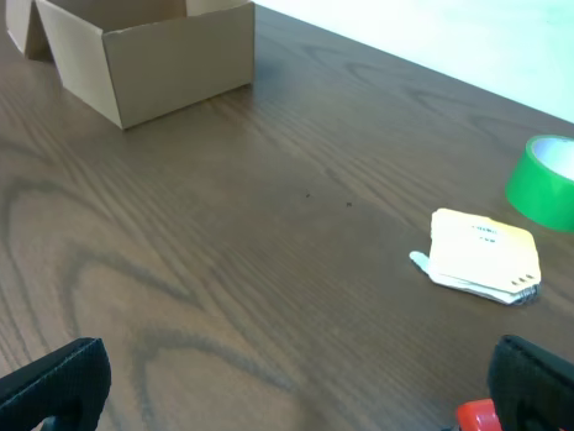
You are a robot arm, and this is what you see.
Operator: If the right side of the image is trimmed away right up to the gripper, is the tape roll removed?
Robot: yes
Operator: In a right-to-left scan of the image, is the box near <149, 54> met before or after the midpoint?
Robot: after
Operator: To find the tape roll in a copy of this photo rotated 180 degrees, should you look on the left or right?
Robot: left
